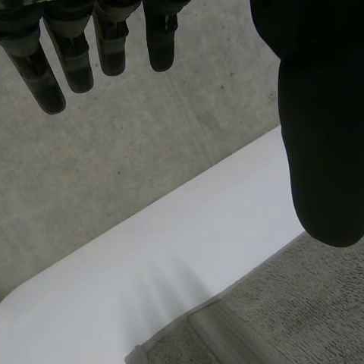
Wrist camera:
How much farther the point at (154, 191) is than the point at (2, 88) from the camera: 12.6 centimeters.
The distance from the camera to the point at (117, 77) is 62.5 centimeters.
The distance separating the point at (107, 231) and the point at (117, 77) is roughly 33.4 centimeters.
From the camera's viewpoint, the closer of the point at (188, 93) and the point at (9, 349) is the point at (9, 349).
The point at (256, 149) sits 69.4 centimeters from the camera.
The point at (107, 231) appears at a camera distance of 66.2 centimeters.
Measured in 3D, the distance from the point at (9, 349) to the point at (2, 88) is 45.7 centimeters.
